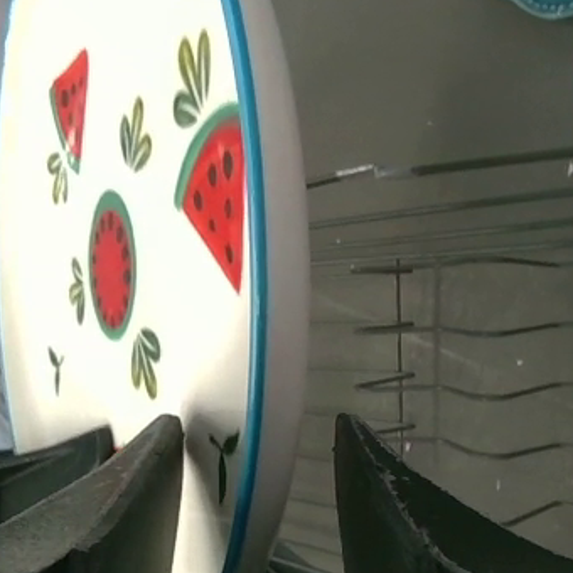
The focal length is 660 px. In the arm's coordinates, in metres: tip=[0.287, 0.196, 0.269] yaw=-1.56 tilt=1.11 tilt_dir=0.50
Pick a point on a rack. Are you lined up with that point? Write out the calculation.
Rack: at (545, 383)
Where the gripper would land, going straight down: (258, 427)
Offset right in the picture ≈ -0.028 m (measured parallel to the ground, though from here the point appears right of the landing spot)
Offset up in the picture ≈ 0.004 m
Picture right, in the arm's axes = (cos(yaw), sin(yaw)) = (cos(-1.56), sin(-1.56)) = (0.011, -1.000)
Picture up, in the arm's axes = (-sin(yaw), cos(yaw)) = (1.000, 0.011)
Move = offset right · picture right + offset up · picture up = -0.028 · (0.011, -1.000) + 0.004 · (1.000, 0.011) = (0.004, 0.028) m
Goal = tip + move = (0.287, 0.196) + (0.004, 0.028) = (0.291, 0.224) m
Length of the move = √(0.004² + 0.028²) = 0.028 m
Lined up (within 0.02 m)? 0.028 ≥ 0.02, so no
